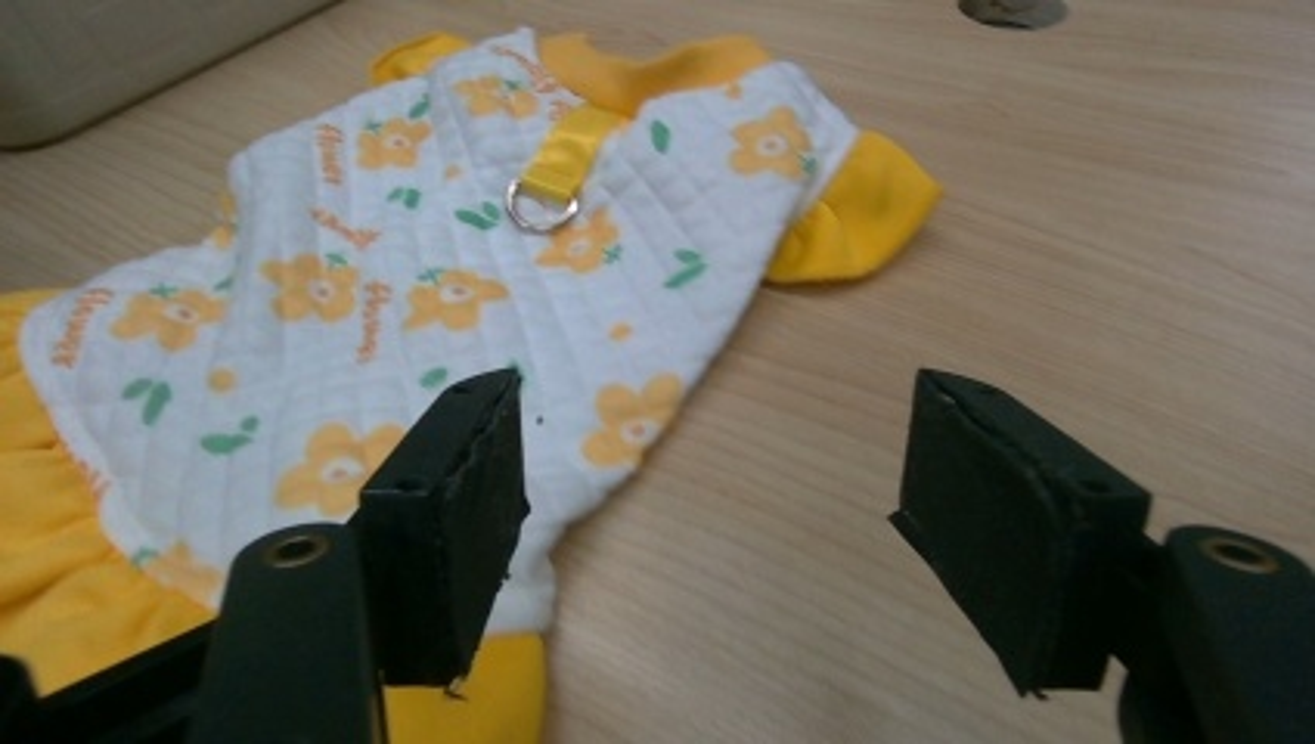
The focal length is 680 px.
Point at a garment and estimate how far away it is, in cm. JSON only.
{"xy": [240, 364], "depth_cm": 18.7}
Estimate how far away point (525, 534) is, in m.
0.15
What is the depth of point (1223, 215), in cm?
21.8
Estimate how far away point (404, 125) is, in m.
0.25
